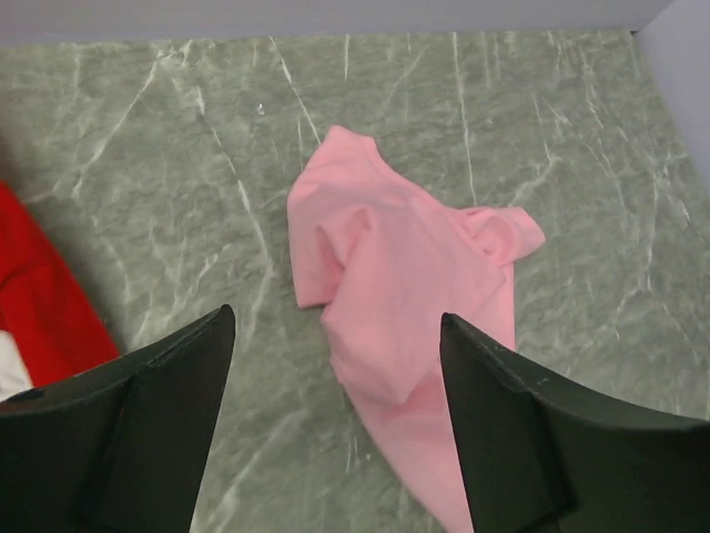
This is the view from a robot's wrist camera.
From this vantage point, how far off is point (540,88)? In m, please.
0.576

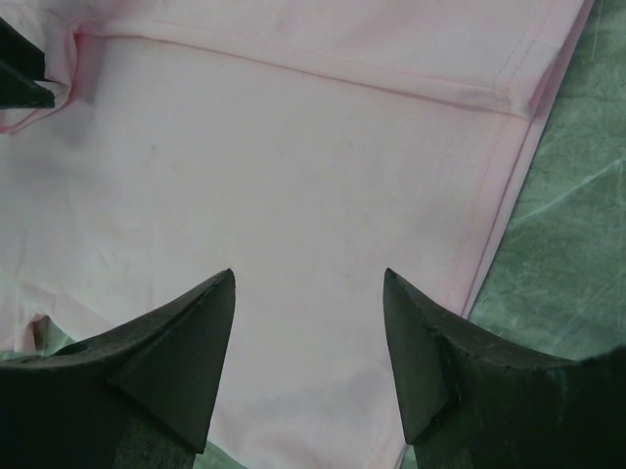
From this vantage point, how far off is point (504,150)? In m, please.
0.202

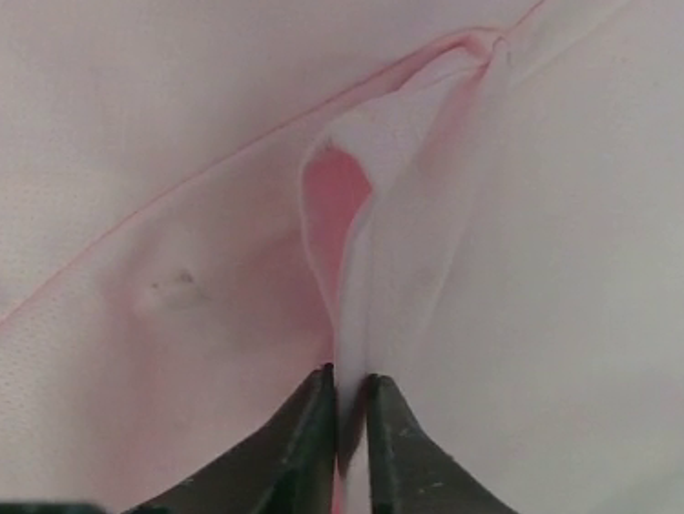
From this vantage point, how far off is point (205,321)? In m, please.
0.163

